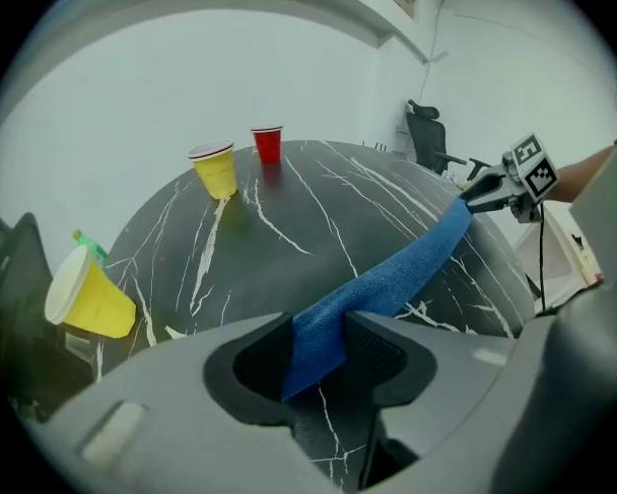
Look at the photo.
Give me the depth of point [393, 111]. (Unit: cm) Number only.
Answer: 92.8
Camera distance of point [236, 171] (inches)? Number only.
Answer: 11.8
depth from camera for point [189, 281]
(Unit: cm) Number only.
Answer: 13.8
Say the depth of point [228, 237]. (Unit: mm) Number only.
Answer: 178
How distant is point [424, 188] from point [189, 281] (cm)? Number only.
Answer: 44.5
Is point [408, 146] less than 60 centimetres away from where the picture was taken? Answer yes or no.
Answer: no
